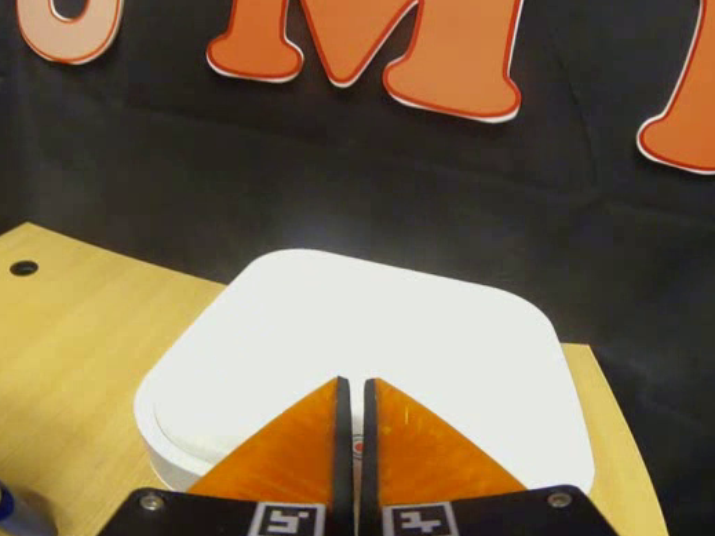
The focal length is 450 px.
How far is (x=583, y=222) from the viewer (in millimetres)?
497

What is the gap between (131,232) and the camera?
0.65 metres

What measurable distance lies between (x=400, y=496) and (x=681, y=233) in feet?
1.91

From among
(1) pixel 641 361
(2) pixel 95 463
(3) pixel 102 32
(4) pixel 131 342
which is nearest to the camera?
(2) pixel 95 463

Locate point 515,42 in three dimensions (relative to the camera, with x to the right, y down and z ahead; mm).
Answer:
(158, -243, 357)

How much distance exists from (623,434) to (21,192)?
3.641 ft

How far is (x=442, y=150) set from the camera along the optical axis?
454 millimetres

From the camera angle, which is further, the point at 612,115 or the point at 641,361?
the point at 641,361

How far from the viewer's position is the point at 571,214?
1.612 feet

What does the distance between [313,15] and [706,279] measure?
669 millimetres

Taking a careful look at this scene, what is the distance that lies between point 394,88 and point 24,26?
0.58 metres

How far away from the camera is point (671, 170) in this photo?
1.379 ft

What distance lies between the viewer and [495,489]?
0.09m

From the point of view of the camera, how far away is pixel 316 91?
0.43 metres

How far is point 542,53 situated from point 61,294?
2.442 ft

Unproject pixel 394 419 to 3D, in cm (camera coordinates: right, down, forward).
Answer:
(1.1, 5.2, 12.6)

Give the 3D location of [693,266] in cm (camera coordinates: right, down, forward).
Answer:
(48.6, 2.4, 50.6)

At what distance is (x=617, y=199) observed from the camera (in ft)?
1.52

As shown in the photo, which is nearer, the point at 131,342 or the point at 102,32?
the point at 102,32

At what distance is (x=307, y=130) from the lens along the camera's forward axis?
1.522 ft

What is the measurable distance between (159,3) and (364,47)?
0.839 feet

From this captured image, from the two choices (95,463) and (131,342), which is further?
(131,342)

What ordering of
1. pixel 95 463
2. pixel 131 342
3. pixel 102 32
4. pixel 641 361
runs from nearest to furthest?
pixel 95 463 → pixel 102 32 → pixel 131 342 → pixel 641 361
